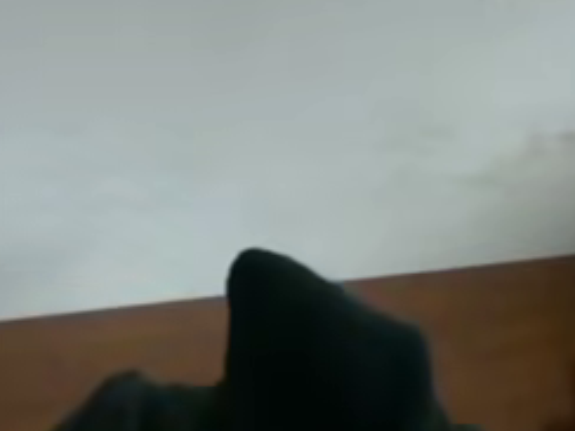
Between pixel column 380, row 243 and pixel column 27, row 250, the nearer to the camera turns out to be pixel column 27, row 250.
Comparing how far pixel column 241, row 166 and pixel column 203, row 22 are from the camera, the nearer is pixel column 203, row 22.
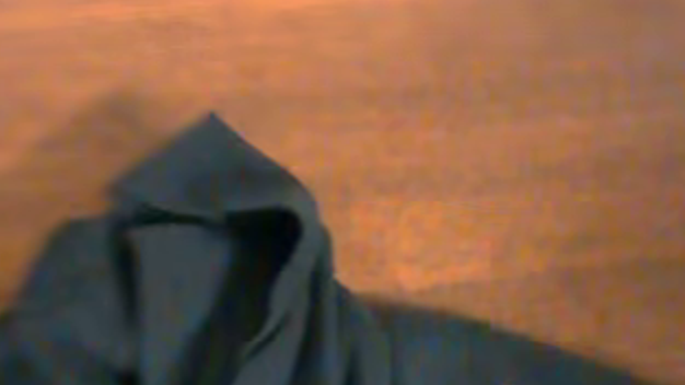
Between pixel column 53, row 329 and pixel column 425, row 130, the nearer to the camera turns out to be pixel column 53, row 329.
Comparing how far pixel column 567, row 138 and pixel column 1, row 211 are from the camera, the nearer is pixel column 1, row 211.
